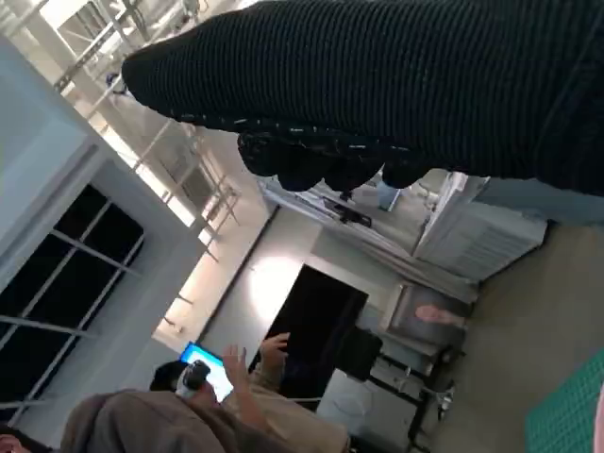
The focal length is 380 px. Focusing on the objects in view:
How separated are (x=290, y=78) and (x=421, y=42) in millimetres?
24

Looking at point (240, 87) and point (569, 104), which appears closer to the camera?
point (569, 104)

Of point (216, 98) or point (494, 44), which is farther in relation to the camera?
point (216, 98)

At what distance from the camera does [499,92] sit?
59 millimetres

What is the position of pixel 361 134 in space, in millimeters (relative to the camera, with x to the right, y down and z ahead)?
(11, -17, 71)

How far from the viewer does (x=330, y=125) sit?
72 millimetres

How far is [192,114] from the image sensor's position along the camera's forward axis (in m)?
0.085

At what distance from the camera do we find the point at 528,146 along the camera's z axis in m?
0.060

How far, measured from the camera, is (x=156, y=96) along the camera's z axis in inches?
3.41

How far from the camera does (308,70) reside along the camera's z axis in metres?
0.069

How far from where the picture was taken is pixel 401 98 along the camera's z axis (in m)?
0.065

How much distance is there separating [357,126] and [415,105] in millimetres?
11

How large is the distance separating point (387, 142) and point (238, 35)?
37mm

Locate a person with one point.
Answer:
[190,415]

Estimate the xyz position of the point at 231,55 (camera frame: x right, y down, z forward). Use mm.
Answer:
(-14, -34, 76)

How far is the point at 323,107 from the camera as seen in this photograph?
0.233 ft
